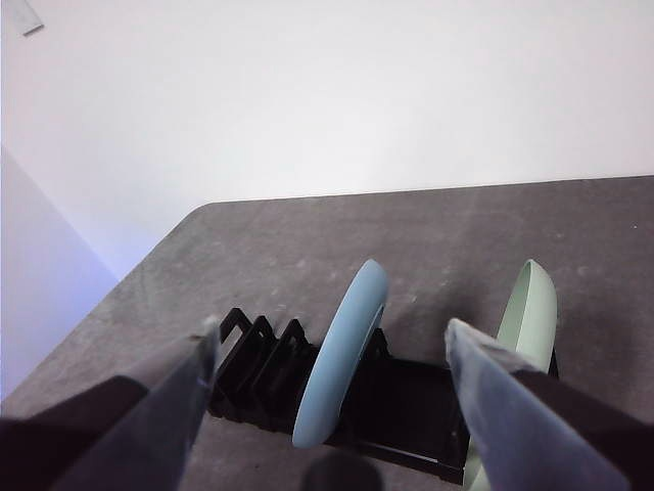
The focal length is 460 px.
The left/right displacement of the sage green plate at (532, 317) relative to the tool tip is 14 cm to the right.
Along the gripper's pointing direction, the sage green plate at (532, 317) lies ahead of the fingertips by 16 cm.
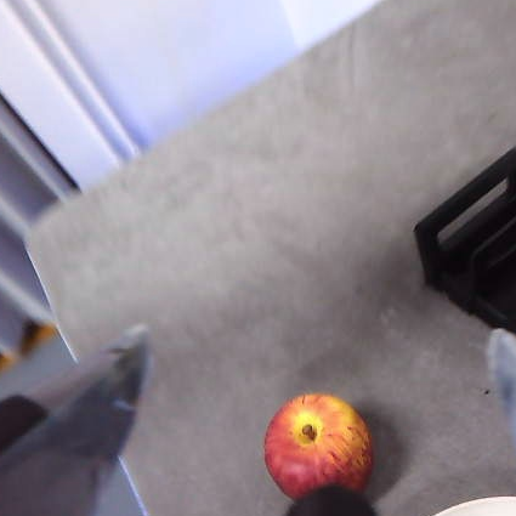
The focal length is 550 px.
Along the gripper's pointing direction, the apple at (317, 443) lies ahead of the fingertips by 17 cm.
